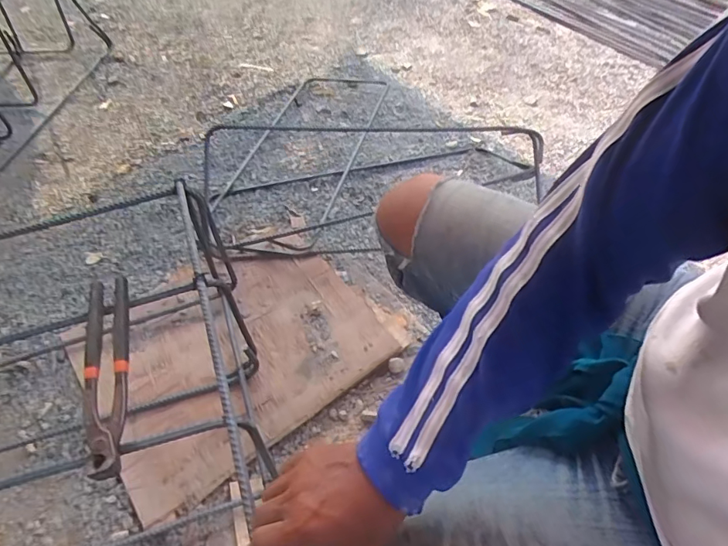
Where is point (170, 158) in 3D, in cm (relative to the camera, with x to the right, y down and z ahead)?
(-46.5, -27.4, 115.9)

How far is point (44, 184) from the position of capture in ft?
3.535

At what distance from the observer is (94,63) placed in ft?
4.428

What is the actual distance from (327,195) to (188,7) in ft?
3.024

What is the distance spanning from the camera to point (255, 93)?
136.1 centimetres

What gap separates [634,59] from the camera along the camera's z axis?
1.614 m

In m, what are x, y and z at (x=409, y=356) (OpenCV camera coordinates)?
(0.081, 0.146, 0.845)

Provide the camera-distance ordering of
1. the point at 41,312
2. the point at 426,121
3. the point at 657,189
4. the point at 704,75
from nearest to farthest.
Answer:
the point at 704,75
the point at 657,189
the point at 41,312
the point at 426,121

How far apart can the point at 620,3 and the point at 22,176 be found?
2.120 m

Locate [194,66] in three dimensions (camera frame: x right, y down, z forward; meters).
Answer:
(-0.498, -0.607, 1.416)

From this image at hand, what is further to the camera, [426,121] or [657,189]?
[426,121]

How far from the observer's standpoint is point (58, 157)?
1.130m

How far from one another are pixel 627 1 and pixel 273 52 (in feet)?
4.643

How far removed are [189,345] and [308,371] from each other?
8.18 inches

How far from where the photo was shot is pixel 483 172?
3.930 feet

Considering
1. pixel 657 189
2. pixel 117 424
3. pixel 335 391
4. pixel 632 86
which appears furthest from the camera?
pixel 632 86

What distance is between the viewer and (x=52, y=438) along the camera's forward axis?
2.350 feet

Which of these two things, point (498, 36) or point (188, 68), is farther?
point (498, 36)

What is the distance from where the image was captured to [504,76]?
153.8 centimetres

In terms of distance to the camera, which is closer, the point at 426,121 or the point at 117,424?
the point at 117,424

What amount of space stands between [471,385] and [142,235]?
0.856 metres

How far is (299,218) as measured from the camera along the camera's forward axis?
1.054 meters

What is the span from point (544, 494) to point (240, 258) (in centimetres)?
69.1
